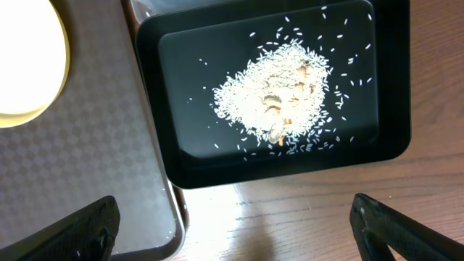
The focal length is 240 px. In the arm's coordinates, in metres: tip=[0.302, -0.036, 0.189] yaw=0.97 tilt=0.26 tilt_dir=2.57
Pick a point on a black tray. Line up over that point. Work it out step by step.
Black tray: pixel (204, 33)
Where the gripper would land: (231, 130)
Offset right in the image ≈ -0.033 m
Offset up in the image ≈ 0.114 m
Image right, in the arm's axes = (cos(yaw), sin(yaw)) = (cos(0.97), sin(0.97)) = (0.565, 0.825)
Image up, in the arm's axes = (-sin(yaw), cos(yaw)) = (-0.825, 0.565)
Move = offset right * image right + offset up * image up = -0.033 * (0.565, 0.825) + 0.114 * (-0.825, 0.565) = (-0.113, 0.037) m
Goal = tip + move = (0.302, -0.036) + (-0.113, 0.037) = (0.189, 0.001) m
Length of the move = sqrt((-0.113)^2 + 0.037^2) = 0.119 m
Lined up before the move (within 0.02 m)? 0.119 >= 0.02, so no
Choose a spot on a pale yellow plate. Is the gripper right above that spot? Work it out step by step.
Pale yellow plate: pixel (34, 44)
Where the gripper would land: (231, 130)
Offset right in the image ≈ -0.234 m
Offset up in the image ≈ 0.101 m
Image right, in the arm's axes = (cos(yaw), sin(yaw)) = (cos(0.97), sin(0.97)) = (0.565, 0.825)
Image up, in the arm's axes = (-sin(yaw), cos(yaw)) = (-0.825, 0.565)
Move = offset right * image right + offset up * image up = -0.234 * (0.565, 0.825) + 0.101 * (-0.825, 0.565) = (-0.216, -0.136) m
Goal = tip + move = (0.302, -0.036) + (-0.216, -0.136) = (0.086, -0.172) m
Length of the move = sqrt((-0.216)^2 + (-0.136)^2) = 0.255 m
Lined up (within 0.02 m)? 0.255 >= 0.02, so no
